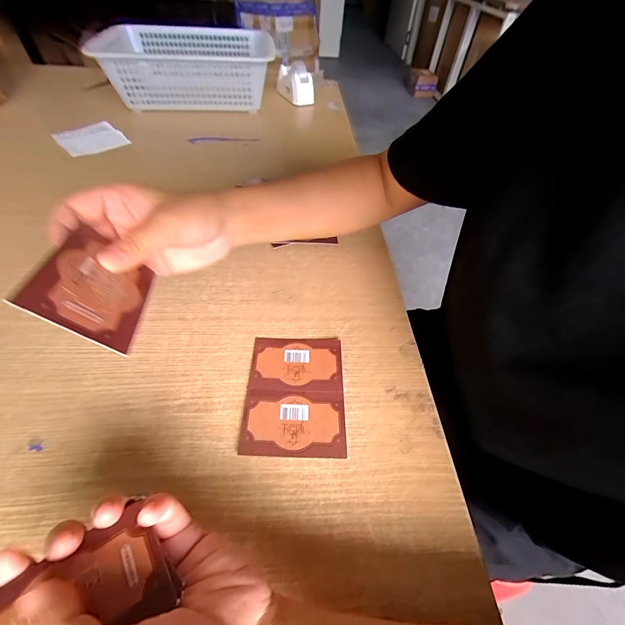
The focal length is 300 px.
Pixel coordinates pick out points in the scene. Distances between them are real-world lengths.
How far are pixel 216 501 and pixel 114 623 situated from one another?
0.083 metres

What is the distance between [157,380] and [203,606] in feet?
0.562

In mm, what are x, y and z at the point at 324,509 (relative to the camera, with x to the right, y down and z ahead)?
(8, 138, 212)

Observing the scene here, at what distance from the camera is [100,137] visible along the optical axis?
1.863ft

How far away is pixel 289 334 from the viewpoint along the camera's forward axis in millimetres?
306

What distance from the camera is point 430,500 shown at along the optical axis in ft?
0.723

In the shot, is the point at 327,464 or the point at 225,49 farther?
the point at 225,49

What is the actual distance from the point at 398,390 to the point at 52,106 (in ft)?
3.379

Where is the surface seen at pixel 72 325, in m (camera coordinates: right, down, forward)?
(-0.117, 0.007, 0.148)

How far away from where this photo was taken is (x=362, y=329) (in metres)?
0.315

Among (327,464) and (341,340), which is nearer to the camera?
(327,464)

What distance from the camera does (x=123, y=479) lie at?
0.216 meters

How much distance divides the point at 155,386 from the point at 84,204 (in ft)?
0.490

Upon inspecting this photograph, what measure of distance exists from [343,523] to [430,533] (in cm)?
5.9

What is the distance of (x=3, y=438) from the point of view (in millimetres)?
229

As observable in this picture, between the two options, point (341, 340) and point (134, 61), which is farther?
point (134, 61)

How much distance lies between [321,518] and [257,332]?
0.547ft

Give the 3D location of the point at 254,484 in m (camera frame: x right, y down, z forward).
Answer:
(-0.042, 0.125, 0.220)

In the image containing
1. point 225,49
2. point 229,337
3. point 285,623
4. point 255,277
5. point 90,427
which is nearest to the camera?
point 285,623

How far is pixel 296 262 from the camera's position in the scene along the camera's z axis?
37.5 cm

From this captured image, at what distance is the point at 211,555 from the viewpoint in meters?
0.158

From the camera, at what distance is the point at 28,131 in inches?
21.58

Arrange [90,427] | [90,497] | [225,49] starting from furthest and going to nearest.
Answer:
[225,49]
[90,427]
[90,497]
